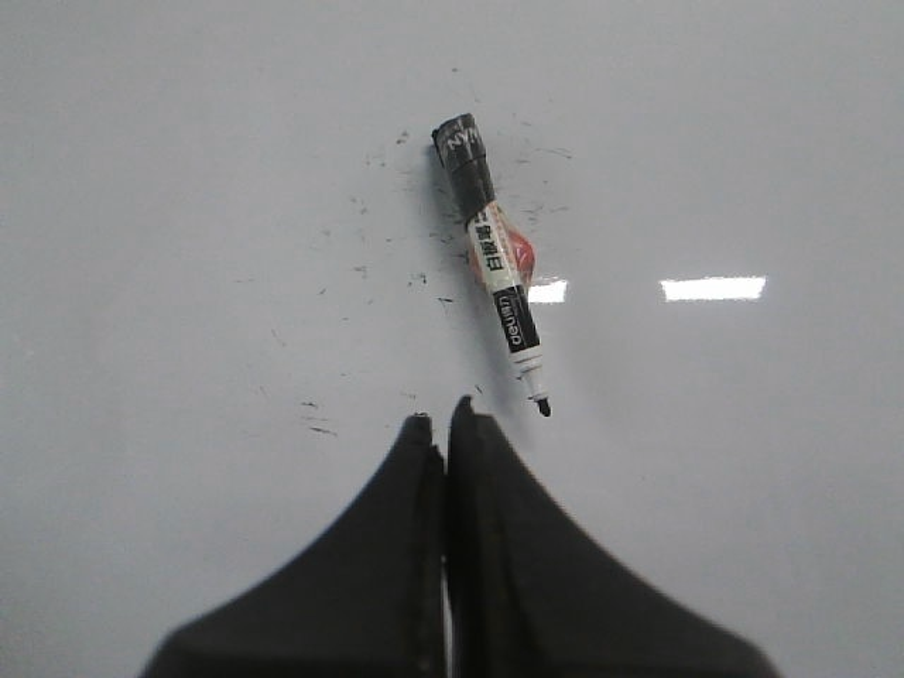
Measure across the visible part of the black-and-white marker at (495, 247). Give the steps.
Real span ≈ 11.9 cm
Opposite edges: (450, 120), (540, 373)
Span in the image = √((540 - 450)² + (373 - 120)²) = 269 px
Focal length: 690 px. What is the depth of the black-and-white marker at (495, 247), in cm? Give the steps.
Depth = focal length × real span / span in the image = 690 × 11.9 / 269 = 30.5 cm
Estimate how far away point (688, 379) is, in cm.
32.4
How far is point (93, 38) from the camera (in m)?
0.341
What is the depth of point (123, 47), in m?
0.341
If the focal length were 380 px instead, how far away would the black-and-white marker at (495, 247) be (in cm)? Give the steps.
Depth = focal length × real span / span in the image = 380 × 11.9 / 269 = 16.8 cm
